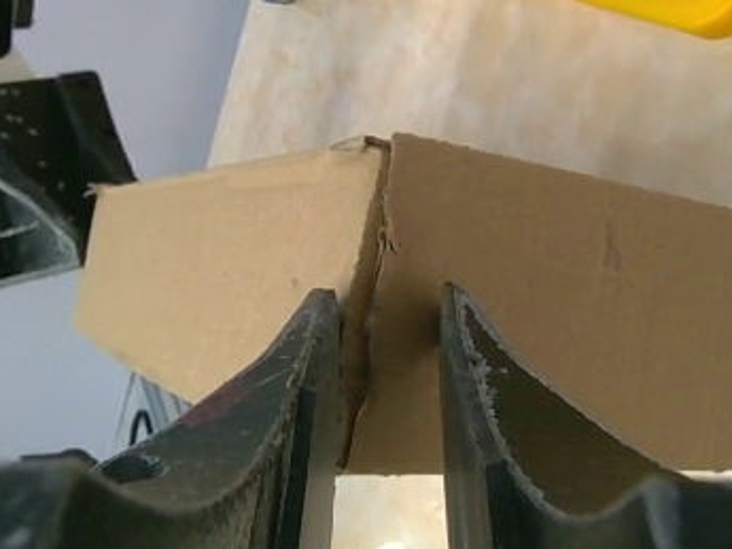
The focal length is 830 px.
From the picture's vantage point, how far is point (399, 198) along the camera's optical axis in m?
0.145

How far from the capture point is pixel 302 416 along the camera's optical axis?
91 mm

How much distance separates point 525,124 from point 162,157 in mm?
582

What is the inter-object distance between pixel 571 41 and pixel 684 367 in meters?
0.240

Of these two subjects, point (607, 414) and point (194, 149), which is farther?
point (194, 149)

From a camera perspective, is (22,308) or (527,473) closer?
(527,473)

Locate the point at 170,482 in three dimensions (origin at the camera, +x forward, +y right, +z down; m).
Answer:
(0.071, -0.016, 0.017)

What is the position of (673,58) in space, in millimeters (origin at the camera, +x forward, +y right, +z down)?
(321, 124, -87)

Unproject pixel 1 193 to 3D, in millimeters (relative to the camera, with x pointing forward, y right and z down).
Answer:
(407, -175, -39)

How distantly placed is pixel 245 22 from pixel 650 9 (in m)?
0.626

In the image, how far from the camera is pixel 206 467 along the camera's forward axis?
0.249 ft

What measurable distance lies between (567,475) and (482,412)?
0.066 feet

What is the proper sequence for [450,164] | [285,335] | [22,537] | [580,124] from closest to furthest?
[22,537]
[285,335]
[450,164]
[580,124]

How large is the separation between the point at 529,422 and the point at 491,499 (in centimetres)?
1.7

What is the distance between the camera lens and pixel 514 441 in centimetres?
8.3

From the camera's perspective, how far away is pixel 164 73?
2.827ft

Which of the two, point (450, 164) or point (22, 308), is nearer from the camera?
point (450, 164)

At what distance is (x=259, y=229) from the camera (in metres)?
0.191

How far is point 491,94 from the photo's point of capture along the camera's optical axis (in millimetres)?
431

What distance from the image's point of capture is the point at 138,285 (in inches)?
10.98

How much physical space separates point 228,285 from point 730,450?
123mm

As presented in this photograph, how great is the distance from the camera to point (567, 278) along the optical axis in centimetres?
16.1

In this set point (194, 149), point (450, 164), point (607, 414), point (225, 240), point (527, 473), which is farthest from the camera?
point (194, 149)
